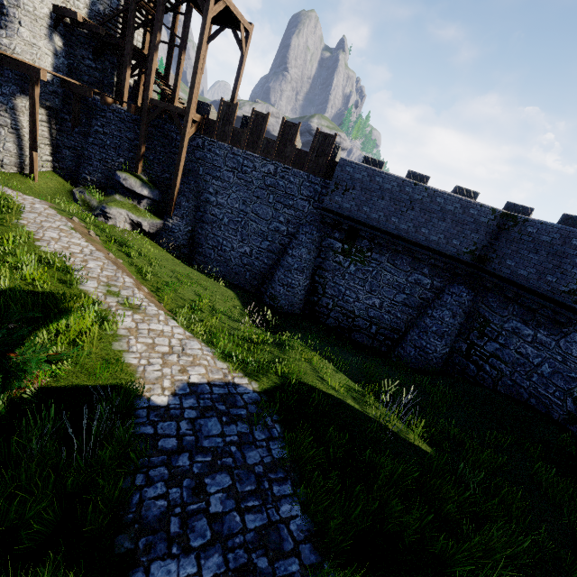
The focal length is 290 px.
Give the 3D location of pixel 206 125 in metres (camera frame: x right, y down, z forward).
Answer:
(-4.89, -9.65, 17.11)

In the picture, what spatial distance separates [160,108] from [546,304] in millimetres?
21327

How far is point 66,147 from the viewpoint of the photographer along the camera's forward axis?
737 inches

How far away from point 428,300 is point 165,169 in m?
17.7

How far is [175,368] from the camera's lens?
22.5 ft

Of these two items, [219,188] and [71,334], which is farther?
[219,188]

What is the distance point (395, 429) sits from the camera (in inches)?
305

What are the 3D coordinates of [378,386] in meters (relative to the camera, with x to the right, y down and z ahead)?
(3.13, 3.41, 10.06)

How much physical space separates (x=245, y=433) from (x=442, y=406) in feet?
25.9

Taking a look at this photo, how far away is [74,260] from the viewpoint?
9398 mm

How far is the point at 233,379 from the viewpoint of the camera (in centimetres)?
727

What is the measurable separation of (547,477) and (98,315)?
43.1ft

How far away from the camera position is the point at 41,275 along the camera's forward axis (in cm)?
802

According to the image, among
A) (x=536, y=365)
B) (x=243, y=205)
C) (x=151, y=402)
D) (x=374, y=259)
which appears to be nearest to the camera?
(x=151, y=402)

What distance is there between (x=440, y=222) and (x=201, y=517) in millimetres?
14329

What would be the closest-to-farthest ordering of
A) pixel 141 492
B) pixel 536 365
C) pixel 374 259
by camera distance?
pixel 141 492, pixel 536 365, pixel 374 259

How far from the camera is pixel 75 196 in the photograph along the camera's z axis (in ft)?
58.3

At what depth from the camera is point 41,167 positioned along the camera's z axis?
18.4m

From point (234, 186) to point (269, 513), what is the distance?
16.4 m

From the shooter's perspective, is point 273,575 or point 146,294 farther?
point 146,294

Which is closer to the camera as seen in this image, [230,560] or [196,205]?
[230,560]

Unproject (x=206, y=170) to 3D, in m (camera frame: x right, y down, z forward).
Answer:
(-5.04, -7.27, 17.83)

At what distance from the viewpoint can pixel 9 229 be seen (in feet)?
33.3
